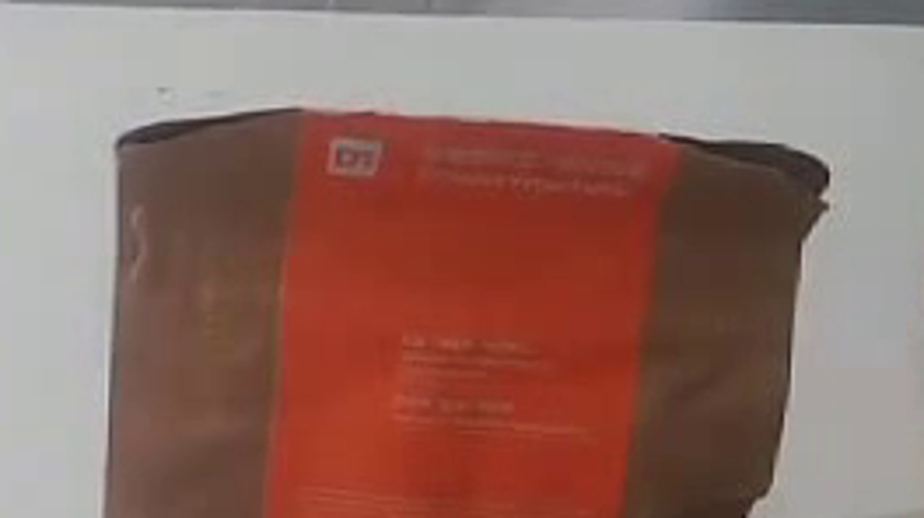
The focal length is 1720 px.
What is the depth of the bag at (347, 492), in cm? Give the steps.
True size ≈ 11.8 cm
Endpoints: (110, 483), (747, 509)
Apparent size = √((747 - 110)² + (509 - 483)²) = 638 px
Depth = focal length · true size / apparent size = 1720 · 11.8 / 638 = 31.8 cm
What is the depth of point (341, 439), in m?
0.311
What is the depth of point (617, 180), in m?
0.298
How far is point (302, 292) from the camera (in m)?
0.303
